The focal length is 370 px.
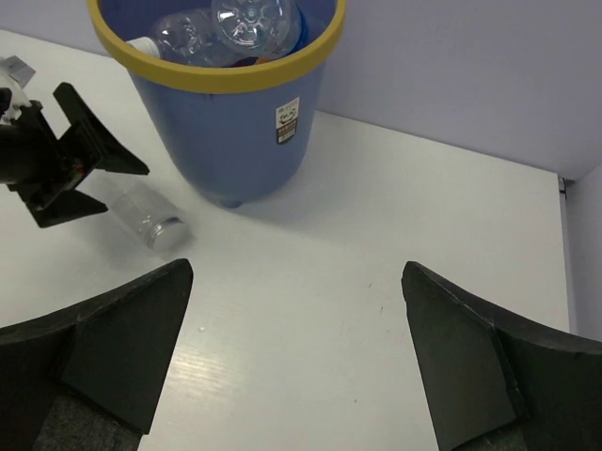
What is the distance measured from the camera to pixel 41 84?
0.632 metres

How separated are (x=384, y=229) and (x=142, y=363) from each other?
0.476 m

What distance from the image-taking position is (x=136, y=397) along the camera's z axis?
10.5 centimetres

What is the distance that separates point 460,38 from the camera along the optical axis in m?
0.483

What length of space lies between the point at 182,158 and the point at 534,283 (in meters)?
0.521

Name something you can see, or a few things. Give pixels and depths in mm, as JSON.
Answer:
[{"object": "bin", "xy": [227, 132], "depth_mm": 375}]

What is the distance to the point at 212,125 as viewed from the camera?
364 mm

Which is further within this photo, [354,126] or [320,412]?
[354,126]

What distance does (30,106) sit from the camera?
36.2 cm

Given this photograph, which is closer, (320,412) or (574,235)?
(320,412)

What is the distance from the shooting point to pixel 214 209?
0.547m

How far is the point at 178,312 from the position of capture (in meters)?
0.138

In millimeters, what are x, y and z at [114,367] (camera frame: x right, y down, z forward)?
(-50, 37, 94)

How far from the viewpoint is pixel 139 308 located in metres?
0.107

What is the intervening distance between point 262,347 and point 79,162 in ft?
0.969

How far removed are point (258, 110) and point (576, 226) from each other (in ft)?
1.835

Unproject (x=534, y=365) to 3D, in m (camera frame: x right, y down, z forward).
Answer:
(0.038, 0.024, 0.061)

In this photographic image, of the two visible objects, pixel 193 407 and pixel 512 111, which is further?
pixel 512 111
